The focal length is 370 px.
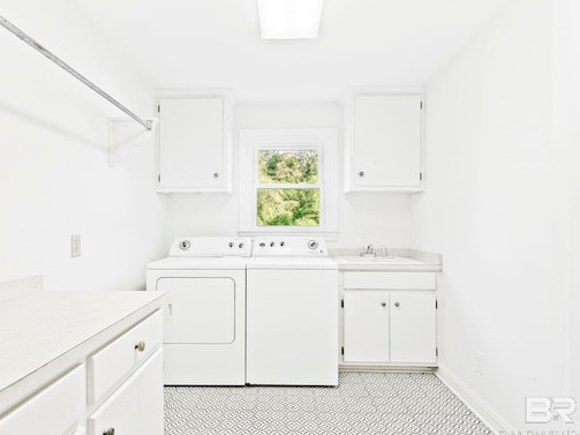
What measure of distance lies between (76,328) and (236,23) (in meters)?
1.78

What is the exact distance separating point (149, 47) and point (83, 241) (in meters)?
1.30

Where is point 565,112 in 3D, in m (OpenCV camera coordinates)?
(0.93, -0.35, 1.31)

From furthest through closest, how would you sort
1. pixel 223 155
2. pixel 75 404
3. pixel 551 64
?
pixel 223 155 > pixel 551 64 > pixel 75 404

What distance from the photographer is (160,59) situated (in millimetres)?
2497

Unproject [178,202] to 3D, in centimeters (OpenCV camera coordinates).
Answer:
(-102, -14, 331)

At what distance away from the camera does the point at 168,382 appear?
253 cm

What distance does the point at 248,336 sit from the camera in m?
2.56

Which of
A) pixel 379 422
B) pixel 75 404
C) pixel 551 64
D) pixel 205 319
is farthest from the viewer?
pixel 205 319

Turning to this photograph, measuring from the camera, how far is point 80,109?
5.98 feet

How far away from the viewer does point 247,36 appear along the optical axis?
221cm

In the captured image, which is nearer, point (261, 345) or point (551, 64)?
point (551, 64)

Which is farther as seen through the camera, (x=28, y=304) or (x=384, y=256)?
(x=384, y=256)

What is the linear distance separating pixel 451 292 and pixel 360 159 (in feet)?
4.01

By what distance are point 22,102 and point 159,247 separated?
1800mm

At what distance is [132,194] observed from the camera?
2.50 metres

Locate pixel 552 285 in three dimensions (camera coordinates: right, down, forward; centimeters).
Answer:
(111, 29, 162)

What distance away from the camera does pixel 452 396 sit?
246cm

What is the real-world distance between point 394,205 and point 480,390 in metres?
1.63

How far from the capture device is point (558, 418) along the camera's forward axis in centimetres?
161

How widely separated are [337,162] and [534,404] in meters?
2.26

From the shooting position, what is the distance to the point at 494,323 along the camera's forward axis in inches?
81.1
